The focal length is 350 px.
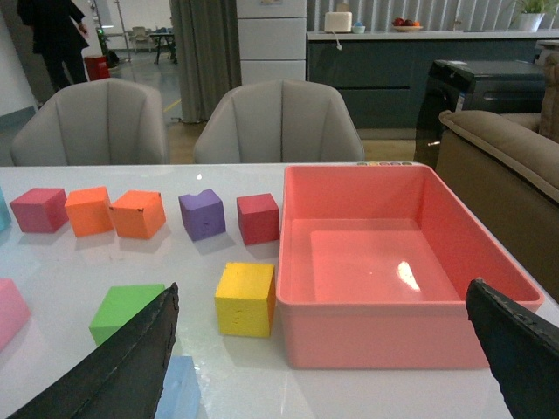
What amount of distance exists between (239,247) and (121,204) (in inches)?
8.20

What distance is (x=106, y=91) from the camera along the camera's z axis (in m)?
1.09

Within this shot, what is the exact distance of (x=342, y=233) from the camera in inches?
23.55

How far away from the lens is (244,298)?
379 millimetres

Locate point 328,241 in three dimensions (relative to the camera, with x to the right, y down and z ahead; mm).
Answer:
(81, 46, 579)

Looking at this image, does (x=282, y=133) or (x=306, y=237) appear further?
(x=282, y=133)

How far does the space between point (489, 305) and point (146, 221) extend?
0.56 meters

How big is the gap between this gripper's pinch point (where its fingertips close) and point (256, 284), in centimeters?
30.5

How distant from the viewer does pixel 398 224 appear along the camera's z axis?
61.4 centimetres

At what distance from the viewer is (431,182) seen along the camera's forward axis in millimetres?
564

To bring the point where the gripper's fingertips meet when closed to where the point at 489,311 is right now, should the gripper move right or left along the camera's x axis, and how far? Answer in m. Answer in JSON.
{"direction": "right", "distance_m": 0.046}

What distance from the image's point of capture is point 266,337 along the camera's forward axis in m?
0.41

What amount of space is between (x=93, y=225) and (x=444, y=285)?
0.57m

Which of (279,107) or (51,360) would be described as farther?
(279,107)

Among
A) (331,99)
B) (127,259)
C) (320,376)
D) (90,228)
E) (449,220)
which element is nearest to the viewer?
(320,376)

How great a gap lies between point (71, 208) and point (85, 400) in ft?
1.98

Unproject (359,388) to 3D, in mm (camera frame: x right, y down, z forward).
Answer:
(82, 180, 357)

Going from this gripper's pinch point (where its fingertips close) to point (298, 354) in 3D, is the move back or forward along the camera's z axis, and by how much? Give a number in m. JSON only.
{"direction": "forward", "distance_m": 0.255}

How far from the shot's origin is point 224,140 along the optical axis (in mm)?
1023

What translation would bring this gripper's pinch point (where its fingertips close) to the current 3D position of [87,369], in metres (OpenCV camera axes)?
(-0.046, 0.009, -0.032)

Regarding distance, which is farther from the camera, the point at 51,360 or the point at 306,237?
the point at 306,237

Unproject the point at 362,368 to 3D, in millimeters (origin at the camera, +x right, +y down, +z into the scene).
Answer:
(89, 166, 370)

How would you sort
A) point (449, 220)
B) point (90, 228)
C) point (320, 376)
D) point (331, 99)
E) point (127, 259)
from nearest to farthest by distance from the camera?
point (320, 376) → point (449, 220) → point (127, 259) → point (90, 228) → point (331, 99)

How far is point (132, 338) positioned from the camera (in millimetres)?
77

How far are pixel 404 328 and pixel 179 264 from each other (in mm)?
346

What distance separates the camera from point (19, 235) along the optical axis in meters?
0.61

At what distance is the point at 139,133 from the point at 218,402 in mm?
900
